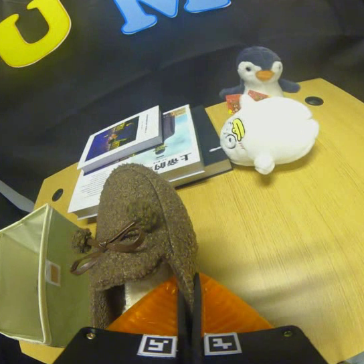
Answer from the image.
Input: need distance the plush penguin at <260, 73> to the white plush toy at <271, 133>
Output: 164 mm
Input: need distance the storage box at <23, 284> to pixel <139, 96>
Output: 715 mm
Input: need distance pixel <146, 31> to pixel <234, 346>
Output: 772 mm
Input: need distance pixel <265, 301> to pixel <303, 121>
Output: 351 mm
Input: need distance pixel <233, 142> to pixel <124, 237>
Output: 329 mm
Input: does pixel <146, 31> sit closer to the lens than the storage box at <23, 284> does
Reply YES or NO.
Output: NO
